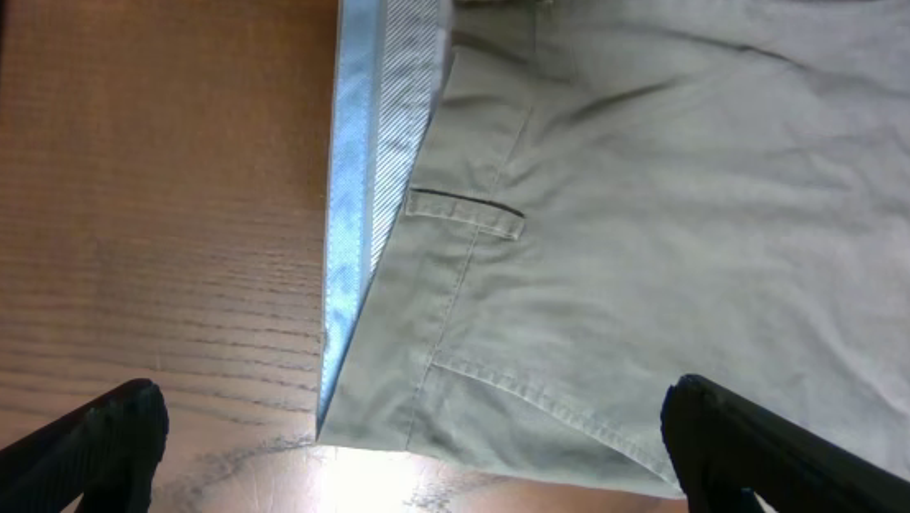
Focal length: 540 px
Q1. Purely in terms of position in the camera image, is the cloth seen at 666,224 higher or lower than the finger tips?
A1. higher

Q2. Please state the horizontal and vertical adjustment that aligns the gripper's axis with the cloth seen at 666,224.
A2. 105 millimetres right, 29 millimetres down

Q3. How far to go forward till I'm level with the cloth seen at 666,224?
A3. about 129 millimetres

